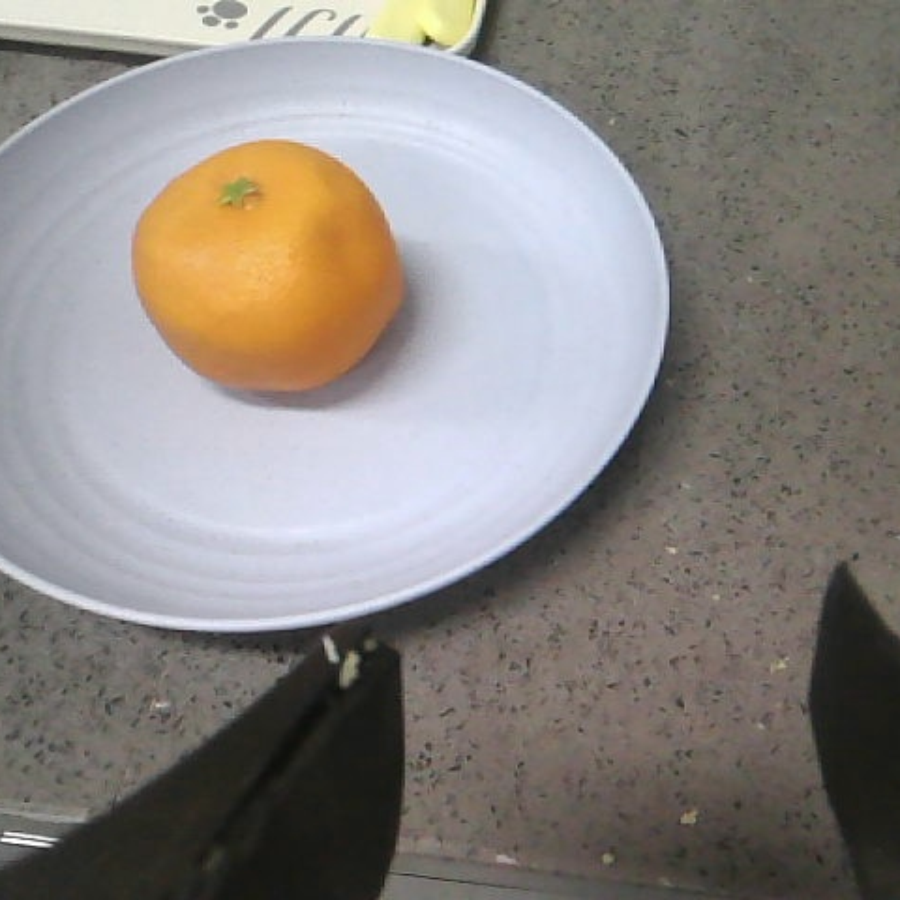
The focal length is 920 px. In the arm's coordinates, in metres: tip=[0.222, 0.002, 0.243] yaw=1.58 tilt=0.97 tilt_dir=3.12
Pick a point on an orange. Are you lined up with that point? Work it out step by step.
Orange: pixel (265, 263)
Going straight down, the gripper lands at: (581, 871)
Error right in the picture ≈ -0.086 m
Error up in the picture ≈ 0.138 m
Picture right, in the arm's axes = (cos(yaw), sin(yaw)) = (cos(1.58), sin(1.58)) = (-0.009, 1.000)
Picture up, in the arm's axes = (-sin(yaw), cos(yaw)) = (-1.000, -0.009)
Move = error right × picture right + error up × picture up = -0.086 × (-0.009, 1.000) + 0.138 × (-1.000, -0.009) = (-0.137, -0.087) m
New position = tip + move = (0.222, 0.002) + (-0.137, -0.087) = (0.085, -0.085) m
Length of the move = √((-0.137)² + (-0.087)²) = 0.162 m
Lined up (within 0.02 m)? 0.162 ≥ 0.02, so no
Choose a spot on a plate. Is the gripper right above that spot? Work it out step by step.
Plate: pixel (158, 497)
Going straight down, the gripper lands at: (581, 871)
Error right in the picture ≈ -0.124 m
Error up in the picture ≈ 0.099 m
Picture right, in the arm's axes = (cos(yaw), sin(yaw)) = (cos(1.58), sin(1.58)) = (-0.009, 1.000)
Picture up, in the arm's axes = (-sin(yaw), cos(yaw)) = (-1.000, -0.009)
Move = error right × picture right + error up × picture up = -0.124 × (-0.009, 1.000) + 0.099 × (-1.000, -0.009) = (-0.098, -0.125) m
New position = tip + move = (0.222, 0.002) + (-0.098, -0.125) = (0.124, -0.123) m
Length of the move = √((-0.098)² + (-0.125)²) = 0.159 m
Lined up (within 0.02 m)? 0.159 ≥ 0.02, so no
